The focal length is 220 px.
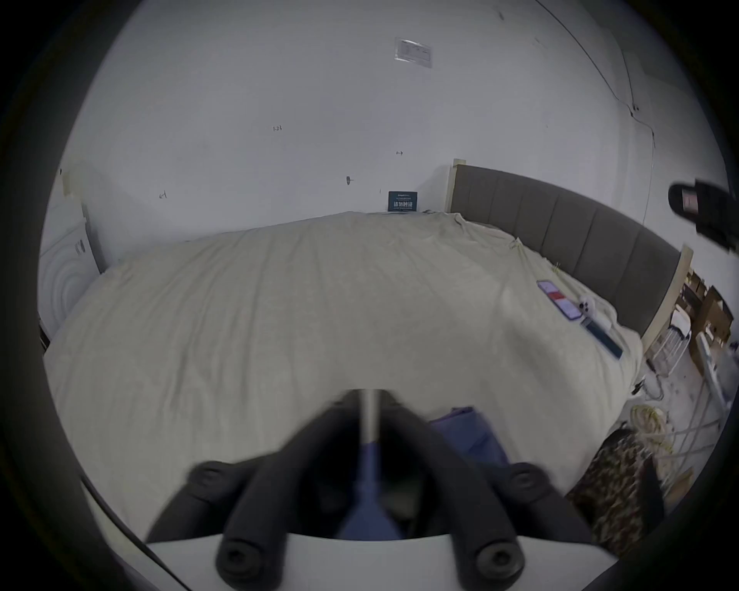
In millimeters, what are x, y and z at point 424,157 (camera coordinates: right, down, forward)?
(298, -765, 1018)

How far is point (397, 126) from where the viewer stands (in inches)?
34.94

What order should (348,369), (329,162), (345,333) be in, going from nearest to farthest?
1. (348,369)
2. (345,333)
3. (329,162)

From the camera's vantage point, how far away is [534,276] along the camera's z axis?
0.54m

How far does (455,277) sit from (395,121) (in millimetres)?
908

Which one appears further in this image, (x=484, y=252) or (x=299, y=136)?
(x=299, y=136)

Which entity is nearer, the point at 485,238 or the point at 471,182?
the point at 485,238

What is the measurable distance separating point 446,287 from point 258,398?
1.443ft

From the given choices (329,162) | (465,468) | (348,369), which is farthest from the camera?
(329,162)

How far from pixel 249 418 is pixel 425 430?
25.7cm

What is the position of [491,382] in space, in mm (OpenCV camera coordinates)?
(187, 132, 286)

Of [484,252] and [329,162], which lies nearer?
[484,252]

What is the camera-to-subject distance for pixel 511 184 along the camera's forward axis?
2.278ft

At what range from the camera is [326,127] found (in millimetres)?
805

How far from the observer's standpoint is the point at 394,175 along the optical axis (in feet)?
3.41

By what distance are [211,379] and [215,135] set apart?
1049mm

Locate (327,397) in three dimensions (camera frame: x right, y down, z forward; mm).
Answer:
(-56, 133, 265)

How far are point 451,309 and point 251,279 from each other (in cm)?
46.9

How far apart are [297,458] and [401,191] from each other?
1.23 m

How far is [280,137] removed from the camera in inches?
30.09

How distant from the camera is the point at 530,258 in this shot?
61.8 centimetres

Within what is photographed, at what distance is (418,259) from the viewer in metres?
0.60

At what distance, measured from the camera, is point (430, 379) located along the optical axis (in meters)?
0.29
